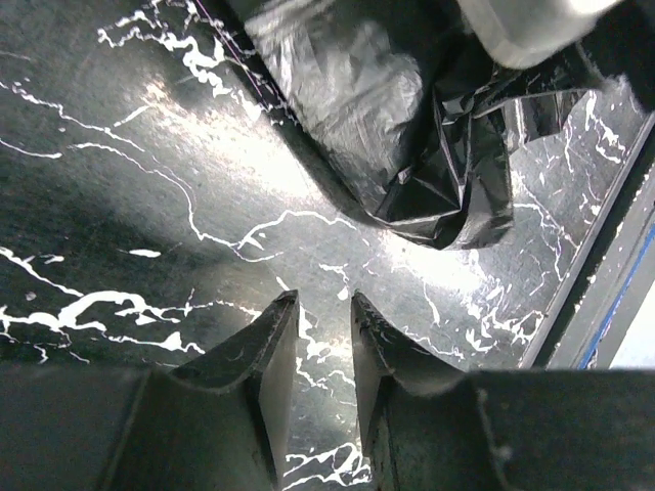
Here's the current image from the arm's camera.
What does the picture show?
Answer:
A gripper's two dark fingers point toward a dark, white-veined marble-look surface with a crumpled black plastic bag and part of a pale object on it.
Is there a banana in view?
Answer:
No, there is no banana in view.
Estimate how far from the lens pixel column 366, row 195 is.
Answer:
around 18.5 centimeters
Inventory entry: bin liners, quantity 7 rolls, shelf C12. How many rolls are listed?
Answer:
The entry lists 7 rolls.
